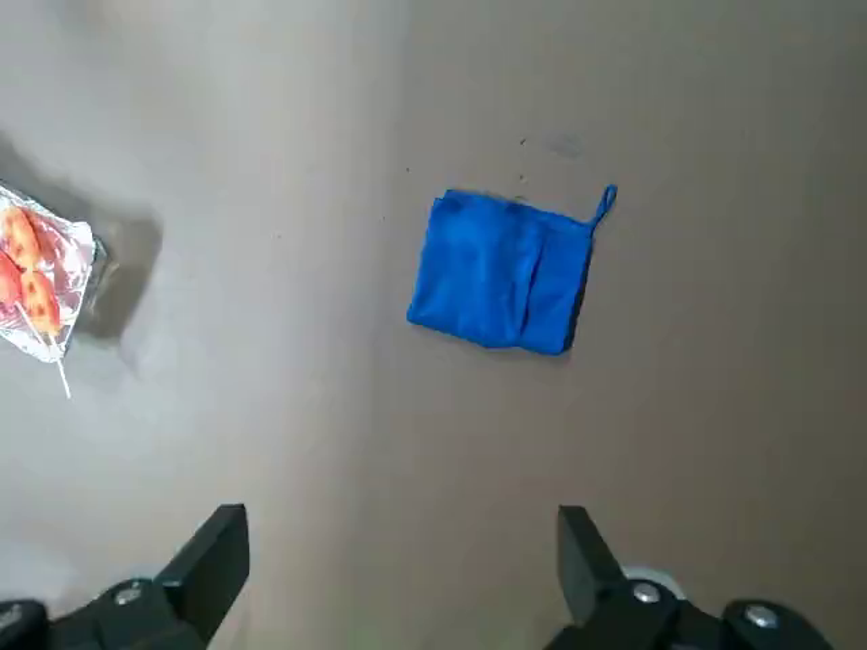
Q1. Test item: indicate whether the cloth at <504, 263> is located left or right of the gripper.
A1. It's right for the cloth at <504, 263>.

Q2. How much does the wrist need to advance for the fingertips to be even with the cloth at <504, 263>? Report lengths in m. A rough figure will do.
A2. Around 0.40 meters to go.

